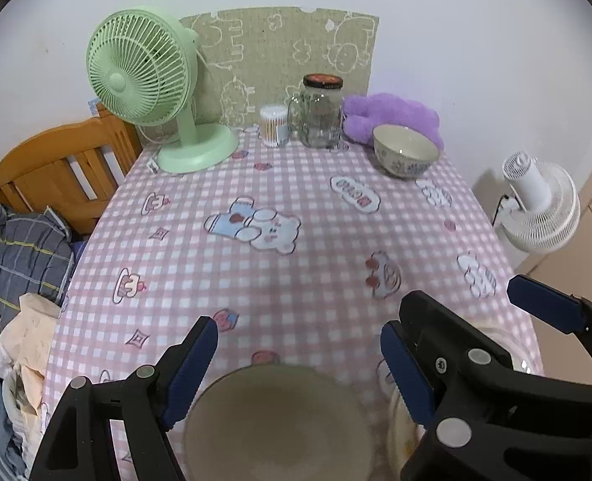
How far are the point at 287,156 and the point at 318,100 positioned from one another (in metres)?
0.121

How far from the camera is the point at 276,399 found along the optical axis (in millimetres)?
146

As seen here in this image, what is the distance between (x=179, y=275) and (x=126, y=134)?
442 mm

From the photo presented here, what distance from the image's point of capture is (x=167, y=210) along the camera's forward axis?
0.367 metres

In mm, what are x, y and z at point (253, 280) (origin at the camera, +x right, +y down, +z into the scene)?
(-49, 47, 296)

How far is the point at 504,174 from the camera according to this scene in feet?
1.546

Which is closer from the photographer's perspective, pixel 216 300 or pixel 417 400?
pixel 417 400

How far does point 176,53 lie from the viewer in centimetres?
23.7

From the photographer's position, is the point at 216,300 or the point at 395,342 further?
the point at 216,300

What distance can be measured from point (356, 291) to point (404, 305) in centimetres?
20.1

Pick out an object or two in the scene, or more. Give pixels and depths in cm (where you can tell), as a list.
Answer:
- table (295, 278): 29.9 cm
- glass jar (320, 112)
- large plain bowl (277, 431): 13.4 cm
- green fan (144, 70): 23.5 cm

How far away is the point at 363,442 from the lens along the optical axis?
0.122 m

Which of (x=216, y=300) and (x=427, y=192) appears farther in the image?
(x=427, y=192)

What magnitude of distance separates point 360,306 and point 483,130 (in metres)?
0.625

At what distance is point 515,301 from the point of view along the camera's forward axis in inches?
4.24

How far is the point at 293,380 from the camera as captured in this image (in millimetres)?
153

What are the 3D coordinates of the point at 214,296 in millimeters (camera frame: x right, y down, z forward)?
(-95, 65, 281)

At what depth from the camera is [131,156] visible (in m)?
0.530
